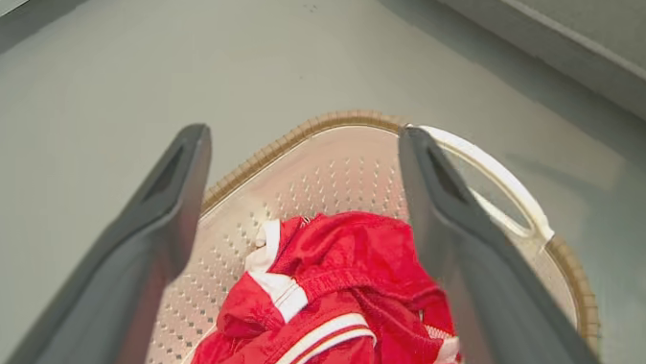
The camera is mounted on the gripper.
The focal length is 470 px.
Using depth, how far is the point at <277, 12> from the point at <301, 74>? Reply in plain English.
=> The straight-line distance between the point at <277, 12> and the point at <301, 74> is 112 mm.
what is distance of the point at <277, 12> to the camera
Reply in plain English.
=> The camera sees the point at <277, 12> at a depth of 597 mm.
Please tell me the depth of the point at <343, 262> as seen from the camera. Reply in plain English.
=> From the viewpoint of this photo, the point at <343, 262> is 372 mm away.
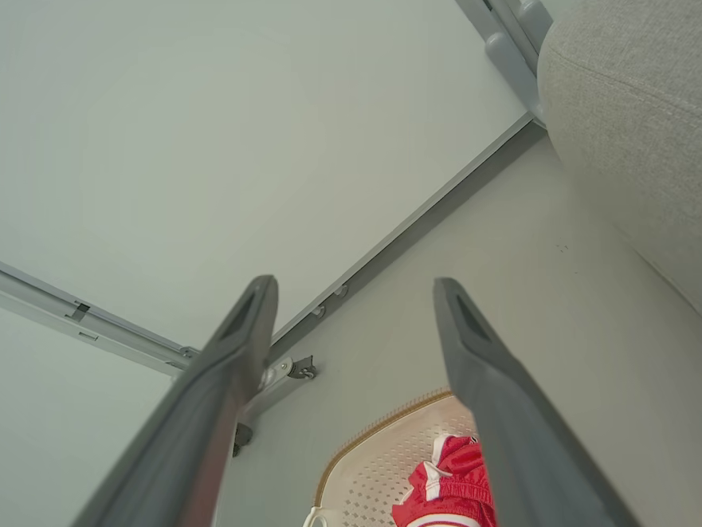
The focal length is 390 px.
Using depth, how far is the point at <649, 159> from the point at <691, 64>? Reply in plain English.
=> The straight-line distance between the point at <649, 159> and the point at <691, 64> is 58 mm.
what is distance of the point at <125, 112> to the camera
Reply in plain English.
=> The camera sees the point at <125, 112> at a depth of 645 mm.
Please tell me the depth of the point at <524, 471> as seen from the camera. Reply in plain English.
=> From the viewpoint of this photo, the point at <524, 471> is 62 mm away.
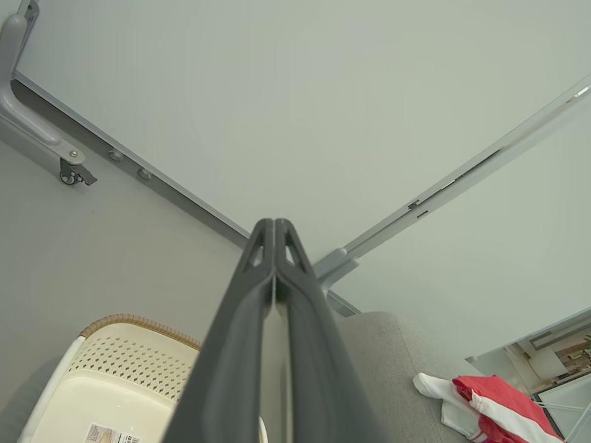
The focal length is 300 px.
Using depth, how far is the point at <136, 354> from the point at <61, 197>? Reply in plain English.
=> The straight-line distance between the point at <136, 354> and the point at <61, 197> is 382 mm.
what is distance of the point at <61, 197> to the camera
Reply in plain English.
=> The camera sees the point at <61, 197> at a depth of 579 mm.
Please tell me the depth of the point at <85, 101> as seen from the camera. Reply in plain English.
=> From the viewpoint of this photo, the point at <85, 101> is 619 mm away.
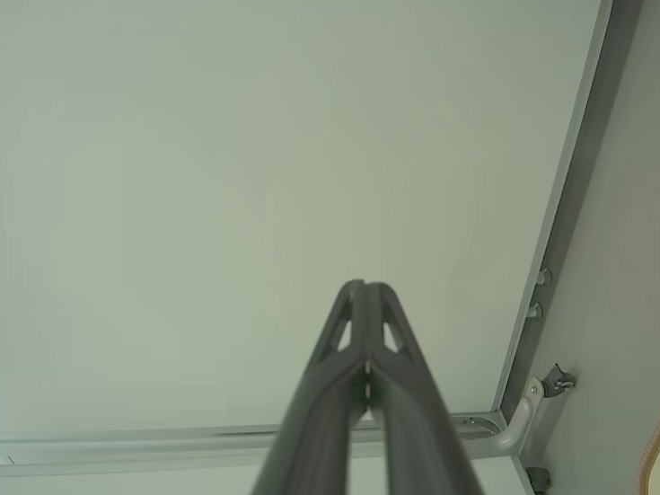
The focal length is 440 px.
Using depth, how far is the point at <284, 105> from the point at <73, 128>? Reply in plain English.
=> The straight-line distance between the point at <284, 105> and the point at <73, 128> is 327 mm.
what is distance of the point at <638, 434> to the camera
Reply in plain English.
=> The camera sees the point at <638, 434> at a depth of 646 mm.
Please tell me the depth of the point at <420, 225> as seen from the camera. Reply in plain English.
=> From the viewpoint of this photo, the point at <420, 225> is 788 mm away.
